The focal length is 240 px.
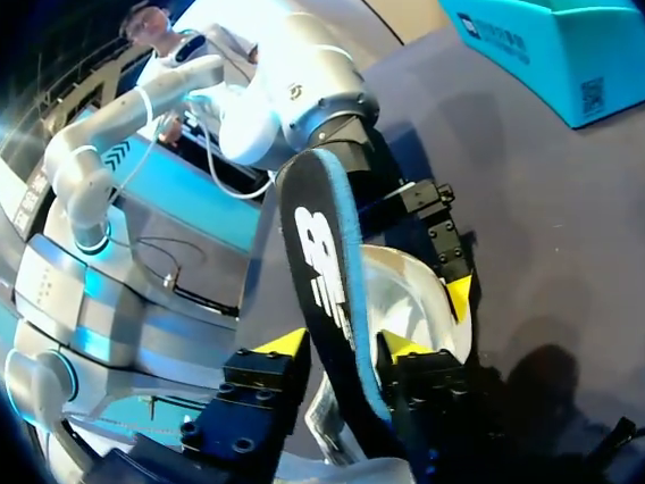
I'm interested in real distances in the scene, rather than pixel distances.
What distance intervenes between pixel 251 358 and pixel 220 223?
2.633 meters

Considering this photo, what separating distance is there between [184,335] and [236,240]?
202.4 cm

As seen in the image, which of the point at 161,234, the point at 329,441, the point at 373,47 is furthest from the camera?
the point at 161,234

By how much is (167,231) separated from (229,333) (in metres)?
1.811

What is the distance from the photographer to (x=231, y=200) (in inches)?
102.90

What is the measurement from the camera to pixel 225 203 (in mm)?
2558

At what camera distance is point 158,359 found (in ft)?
1.682

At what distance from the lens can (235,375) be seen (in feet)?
0.252

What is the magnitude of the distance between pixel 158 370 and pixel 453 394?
2.591 feet

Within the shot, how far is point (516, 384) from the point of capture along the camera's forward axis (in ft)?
0.370

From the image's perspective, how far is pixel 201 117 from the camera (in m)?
0.514

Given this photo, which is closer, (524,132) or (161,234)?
(524,132)

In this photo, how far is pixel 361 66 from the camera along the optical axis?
142.4 cm

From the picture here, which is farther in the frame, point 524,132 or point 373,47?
point 373,47

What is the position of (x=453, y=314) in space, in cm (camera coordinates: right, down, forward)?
(9.1, 5.1, 14.5)

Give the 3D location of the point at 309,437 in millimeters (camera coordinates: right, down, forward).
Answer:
(-23, 246, 227)

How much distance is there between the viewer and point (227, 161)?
256.2cm

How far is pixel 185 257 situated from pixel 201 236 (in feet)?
0.944

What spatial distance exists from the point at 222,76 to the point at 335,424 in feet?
2.295

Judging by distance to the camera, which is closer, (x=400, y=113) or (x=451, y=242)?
(x=451, y=242)

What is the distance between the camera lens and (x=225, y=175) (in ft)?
8.534

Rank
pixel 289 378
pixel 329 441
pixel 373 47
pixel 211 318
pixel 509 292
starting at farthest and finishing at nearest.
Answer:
pixel 373 47 → pixel 211 318 → pixel 509 292 → pixel 329 441 → pixel 289 378

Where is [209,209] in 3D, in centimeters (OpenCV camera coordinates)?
(-125.0, -35.3, 241.4)
